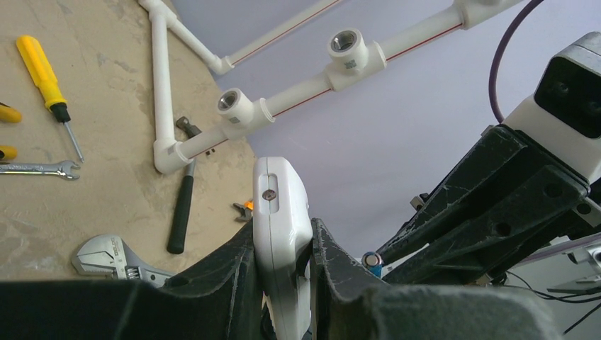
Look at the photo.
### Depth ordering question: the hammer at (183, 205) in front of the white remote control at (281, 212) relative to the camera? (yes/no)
no

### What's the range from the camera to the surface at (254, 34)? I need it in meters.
0.743 m from the camera.

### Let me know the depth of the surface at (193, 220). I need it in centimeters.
I'd estimate 45.2 cm.

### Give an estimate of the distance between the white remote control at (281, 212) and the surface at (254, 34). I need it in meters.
Approximately 0.736 m.

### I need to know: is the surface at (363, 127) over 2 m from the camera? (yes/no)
no

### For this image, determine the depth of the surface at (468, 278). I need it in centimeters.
It's about 20.4 cm away.

